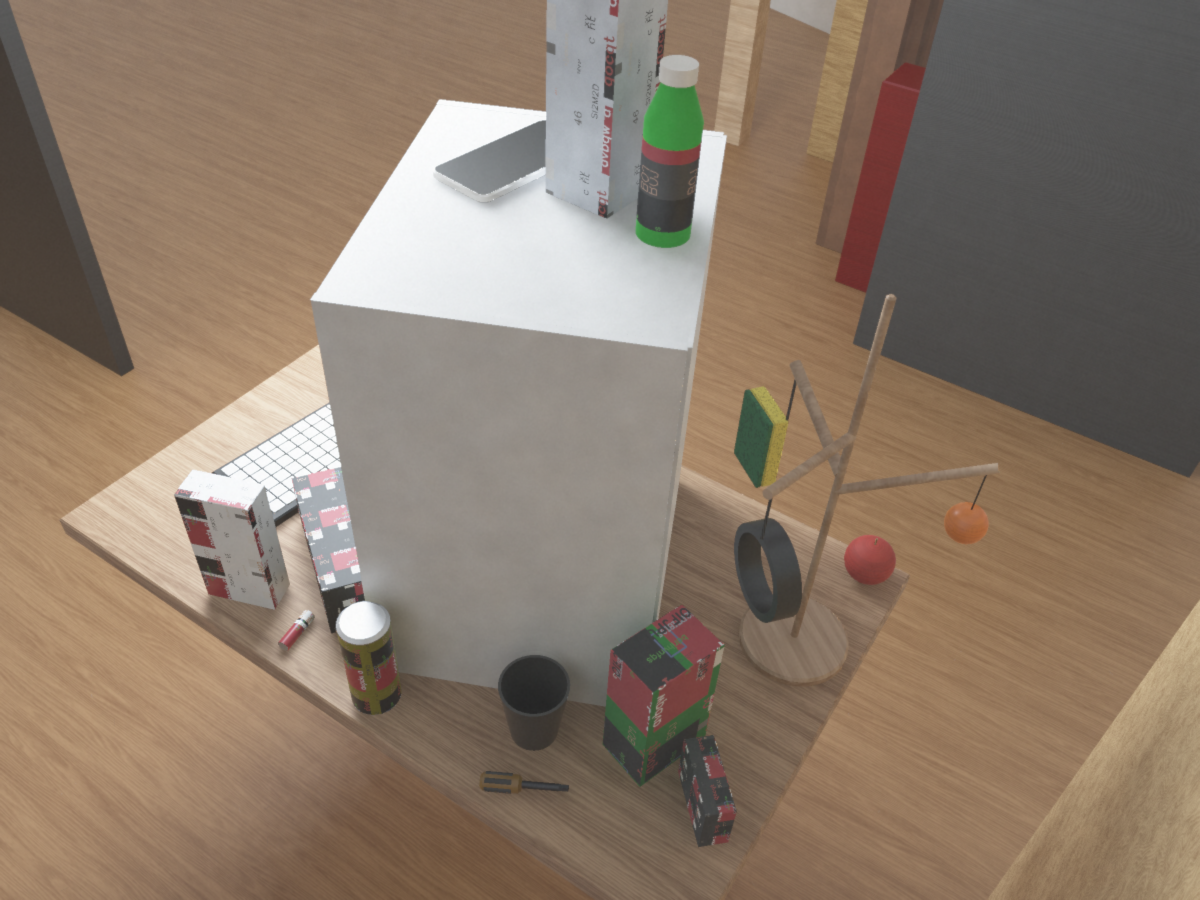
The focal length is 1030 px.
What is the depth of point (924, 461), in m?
2.37
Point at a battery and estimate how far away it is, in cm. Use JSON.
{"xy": [296, 630], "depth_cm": 115.3}
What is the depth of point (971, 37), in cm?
209.5
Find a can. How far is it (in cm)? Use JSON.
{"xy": [369, 657], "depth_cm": 102.0}
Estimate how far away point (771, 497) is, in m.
0.87
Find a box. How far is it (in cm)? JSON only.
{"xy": [660, 692], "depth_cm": 94.0}
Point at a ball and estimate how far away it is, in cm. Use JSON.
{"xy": [966, 523], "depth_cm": 99.0}
